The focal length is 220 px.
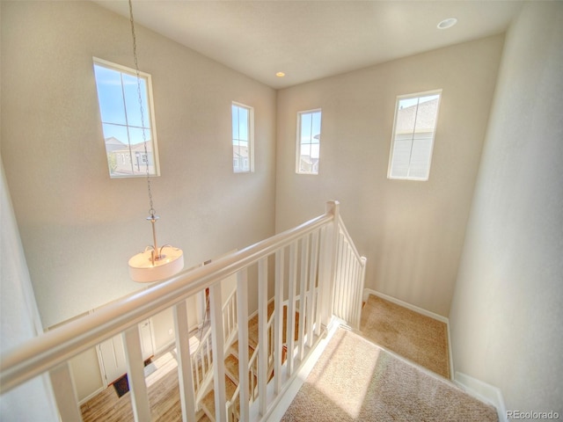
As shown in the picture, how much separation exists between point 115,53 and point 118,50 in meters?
0.05

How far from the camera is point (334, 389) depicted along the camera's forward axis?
1.37 metres

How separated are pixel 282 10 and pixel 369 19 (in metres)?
0.94

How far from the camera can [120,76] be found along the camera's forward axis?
100 inches

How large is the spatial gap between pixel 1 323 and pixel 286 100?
15.3 feet

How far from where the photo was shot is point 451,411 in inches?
49.7

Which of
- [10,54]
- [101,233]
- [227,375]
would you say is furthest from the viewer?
[227,375]

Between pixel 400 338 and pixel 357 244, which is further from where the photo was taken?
pixel 357 244

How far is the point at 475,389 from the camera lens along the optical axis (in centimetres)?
153

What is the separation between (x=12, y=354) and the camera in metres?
0.36

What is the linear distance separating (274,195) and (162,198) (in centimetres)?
251

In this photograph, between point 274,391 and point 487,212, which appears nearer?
point 274,391

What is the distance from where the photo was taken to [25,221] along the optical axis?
80.4 inches

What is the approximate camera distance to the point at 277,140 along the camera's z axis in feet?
15.5

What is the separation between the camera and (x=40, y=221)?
2.12m

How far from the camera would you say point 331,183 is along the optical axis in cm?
408

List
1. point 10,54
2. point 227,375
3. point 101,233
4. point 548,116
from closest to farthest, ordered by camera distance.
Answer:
point 548,116 → point 10,54 → point 101,233 → point 227,375

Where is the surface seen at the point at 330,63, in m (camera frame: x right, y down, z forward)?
(0.75, -2.27, 3.32)

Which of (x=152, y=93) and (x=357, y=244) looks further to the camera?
(x=357, y=244)

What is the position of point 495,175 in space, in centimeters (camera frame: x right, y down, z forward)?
(197, -33, 198)

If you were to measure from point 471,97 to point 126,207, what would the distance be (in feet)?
14.9

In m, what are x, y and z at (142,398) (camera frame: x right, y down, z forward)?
(-0.39, 0.53, 0.61)

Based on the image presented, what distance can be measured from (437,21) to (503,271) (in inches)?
103
